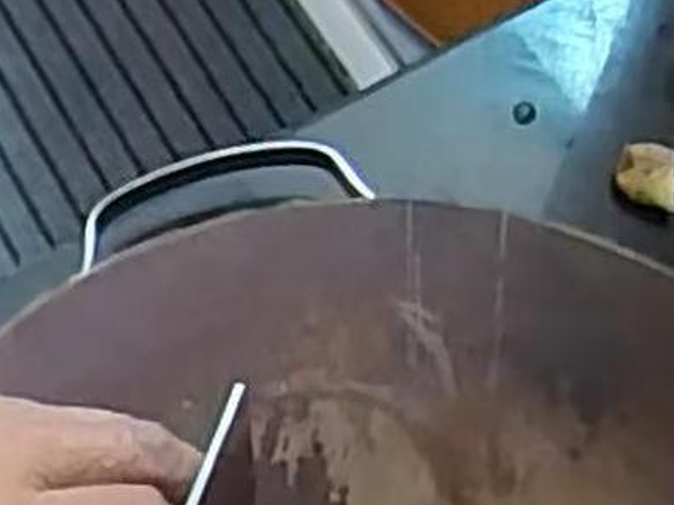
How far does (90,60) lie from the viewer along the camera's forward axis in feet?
4.707

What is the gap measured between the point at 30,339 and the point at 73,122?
99.5 cm

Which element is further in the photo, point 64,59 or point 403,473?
point 64,59

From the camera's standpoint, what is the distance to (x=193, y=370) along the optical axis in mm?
430

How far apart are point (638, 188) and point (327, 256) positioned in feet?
0.427

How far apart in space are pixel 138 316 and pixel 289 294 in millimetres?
50

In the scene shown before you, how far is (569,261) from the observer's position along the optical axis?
0.449 metres

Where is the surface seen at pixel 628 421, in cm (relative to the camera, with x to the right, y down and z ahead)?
(9.4, 5.5, 42.7)

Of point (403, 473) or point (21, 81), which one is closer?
point (403, 473)

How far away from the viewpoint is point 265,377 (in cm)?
42.8

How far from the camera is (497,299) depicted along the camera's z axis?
0.443m

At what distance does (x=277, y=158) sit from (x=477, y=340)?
0.102 meters

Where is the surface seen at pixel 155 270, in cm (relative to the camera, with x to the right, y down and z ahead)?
(-6.1, 0.6, 44.4)

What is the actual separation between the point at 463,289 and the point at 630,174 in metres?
0.097

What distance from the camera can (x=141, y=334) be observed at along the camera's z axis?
0.436 meters

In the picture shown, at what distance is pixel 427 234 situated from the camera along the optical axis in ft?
1.474

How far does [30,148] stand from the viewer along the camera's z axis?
4.560ft

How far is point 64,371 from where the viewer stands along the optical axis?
16.93 inches

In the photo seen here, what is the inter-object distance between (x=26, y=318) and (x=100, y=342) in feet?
0.085

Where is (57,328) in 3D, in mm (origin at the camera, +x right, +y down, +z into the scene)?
(-92, 25, 436)
